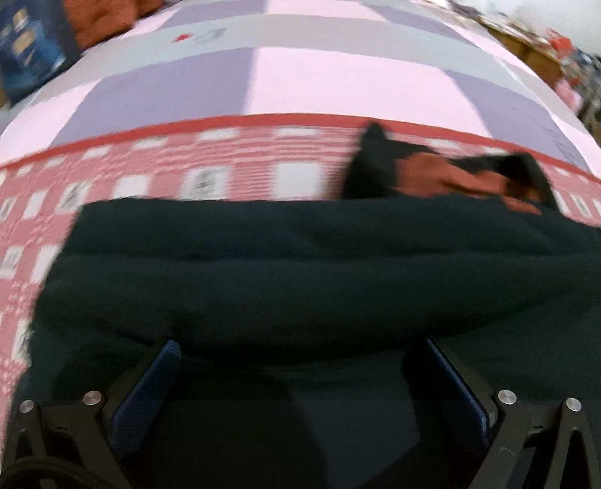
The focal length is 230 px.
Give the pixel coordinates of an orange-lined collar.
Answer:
[443,176]

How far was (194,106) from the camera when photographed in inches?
8.20

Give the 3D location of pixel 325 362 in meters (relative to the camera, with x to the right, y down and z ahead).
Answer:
(0.011, 0.050, 0.092)

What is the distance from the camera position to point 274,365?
0.305 ft

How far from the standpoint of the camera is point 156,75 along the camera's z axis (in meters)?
0.24

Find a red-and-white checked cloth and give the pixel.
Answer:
[150, 176]

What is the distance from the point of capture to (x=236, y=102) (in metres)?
0.21

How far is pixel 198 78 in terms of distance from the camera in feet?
0.75

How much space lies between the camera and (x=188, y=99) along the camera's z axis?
0.698 ft

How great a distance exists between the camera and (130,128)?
19.6 cm

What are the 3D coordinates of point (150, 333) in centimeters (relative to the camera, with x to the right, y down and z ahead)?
(-7.2, 4.2, 9.2)

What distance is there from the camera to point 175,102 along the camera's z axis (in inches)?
8.30

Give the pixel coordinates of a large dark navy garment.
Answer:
(300, 271)
